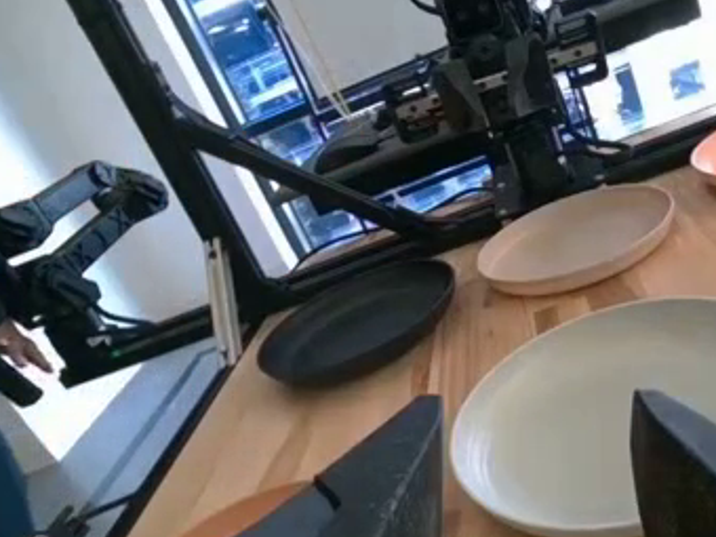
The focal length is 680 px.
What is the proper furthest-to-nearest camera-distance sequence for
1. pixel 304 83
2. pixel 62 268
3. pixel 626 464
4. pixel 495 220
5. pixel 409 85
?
1. pixel 304 83
2. pixel 62 268
3. pixel 495 220
4. pixel 409 85
5. pixel 626 464

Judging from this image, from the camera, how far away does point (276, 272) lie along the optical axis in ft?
2.849

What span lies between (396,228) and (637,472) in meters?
0.696

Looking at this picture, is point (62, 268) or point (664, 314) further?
point (62, 268)

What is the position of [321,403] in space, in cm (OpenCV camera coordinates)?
(-2.8, 11.0, 56.5)

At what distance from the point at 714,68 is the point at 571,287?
2872 mm

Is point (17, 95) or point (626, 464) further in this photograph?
point (17, 95)

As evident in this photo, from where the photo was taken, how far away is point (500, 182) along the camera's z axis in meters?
0.765

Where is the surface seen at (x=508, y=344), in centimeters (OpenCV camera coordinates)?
(11.7, 5.8, 51.4)

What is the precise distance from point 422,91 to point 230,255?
0.338 m

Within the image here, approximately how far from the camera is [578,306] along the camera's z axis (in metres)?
0.516

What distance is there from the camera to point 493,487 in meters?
0.355

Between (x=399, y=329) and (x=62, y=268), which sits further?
(x=62, y=268)

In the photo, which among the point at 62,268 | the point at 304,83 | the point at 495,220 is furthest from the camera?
the point at 304,83

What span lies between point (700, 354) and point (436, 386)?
192 mm

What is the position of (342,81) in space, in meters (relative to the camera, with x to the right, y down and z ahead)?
(-0.061, -0.912, 3.443)

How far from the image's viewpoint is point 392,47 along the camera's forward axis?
3.321m

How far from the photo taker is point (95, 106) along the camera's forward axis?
3.475 meters

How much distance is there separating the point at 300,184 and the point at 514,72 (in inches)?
12.41

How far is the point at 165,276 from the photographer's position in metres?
3.430

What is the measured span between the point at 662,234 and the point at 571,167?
8.11 inches

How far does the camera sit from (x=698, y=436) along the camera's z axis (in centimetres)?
8.0

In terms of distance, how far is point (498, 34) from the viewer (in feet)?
1.827
